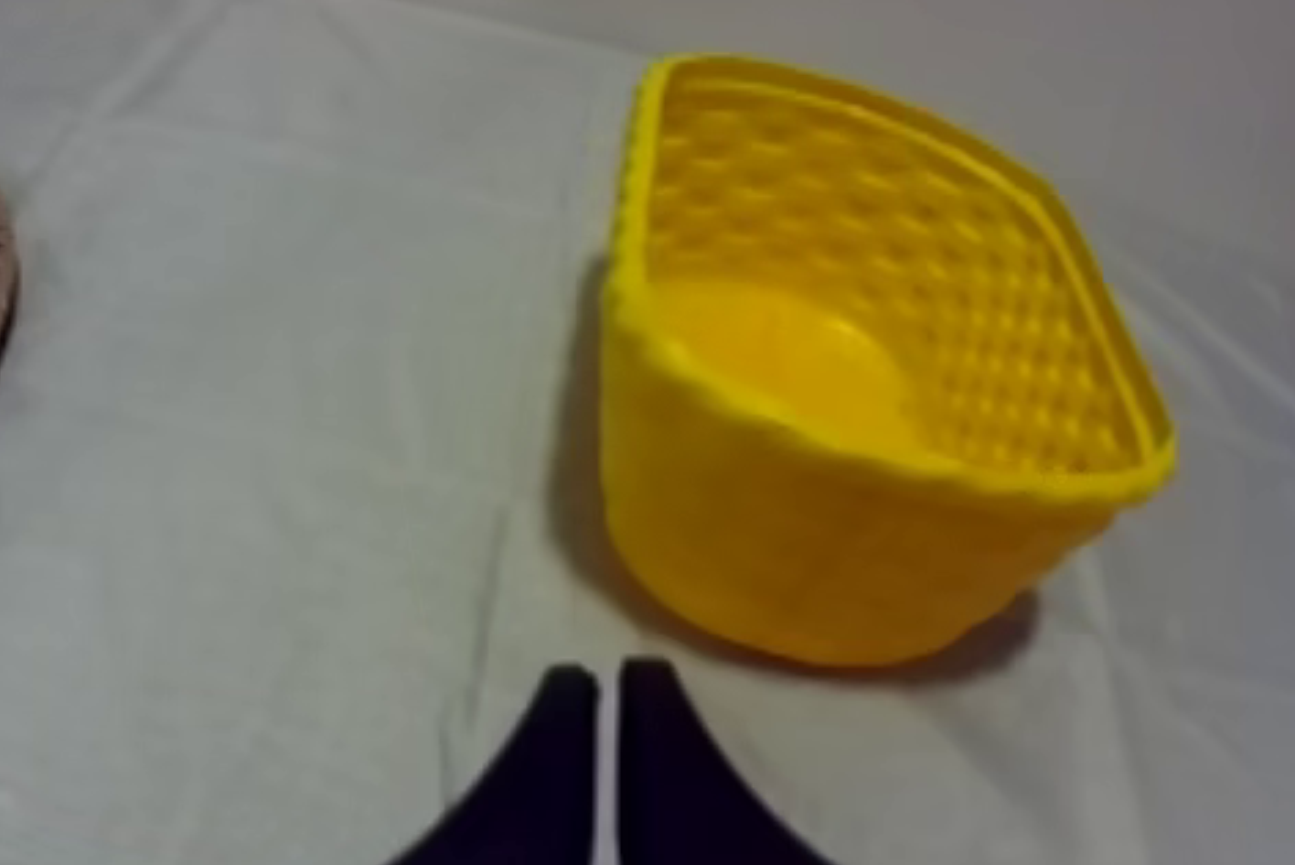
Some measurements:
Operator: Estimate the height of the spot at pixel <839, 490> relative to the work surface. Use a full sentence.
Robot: The spot at pixel <839, 490> is 9.2 cm above the work surface.
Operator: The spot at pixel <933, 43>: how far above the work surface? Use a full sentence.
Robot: Measured up from the work surface, the spot at pixel <933, 43> is at 6.0 cm.
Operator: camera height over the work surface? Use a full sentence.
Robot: The camera is 26.4 cm above the work surface.
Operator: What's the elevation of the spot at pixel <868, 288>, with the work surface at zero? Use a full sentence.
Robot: The spot at pixel <868, 288> is 1.9 cm above the work surface.
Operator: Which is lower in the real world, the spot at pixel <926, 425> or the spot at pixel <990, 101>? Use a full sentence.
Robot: Of the spot at pixel <926, 425> and the spot at pixel <990, 101>, the spot at pixel <926, 425> is lower.
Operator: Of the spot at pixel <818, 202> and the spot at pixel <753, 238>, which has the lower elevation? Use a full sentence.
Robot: Of the spot at pixel <818, 202> and the spot at pixel <753, 238>, the spot at pixel <753, 238> is lower.
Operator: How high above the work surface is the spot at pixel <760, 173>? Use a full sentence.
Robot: The spot at pixel <760, 173> is 5.6 cm above the work surface.
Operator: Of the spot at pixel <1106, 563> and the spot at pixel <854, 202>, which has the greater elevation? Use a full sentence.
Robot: The one that's higher is the spot at pixel <854, 202>.
